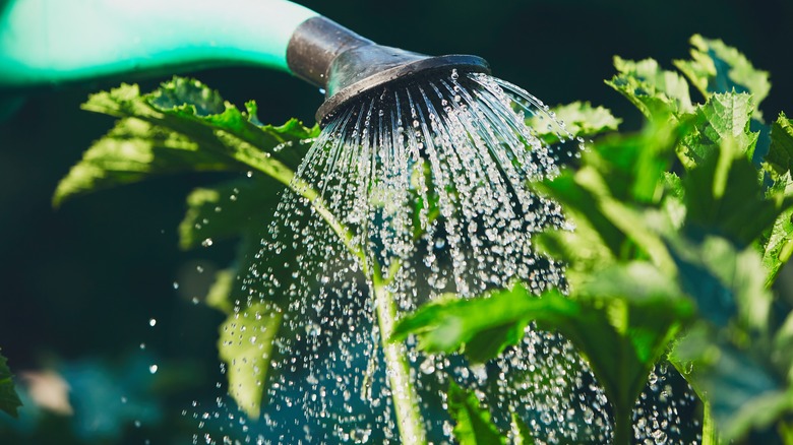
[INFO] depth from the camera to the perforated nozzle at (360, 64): 0.745 metres.
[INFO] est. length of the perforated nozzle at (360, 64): 0.100 metres.
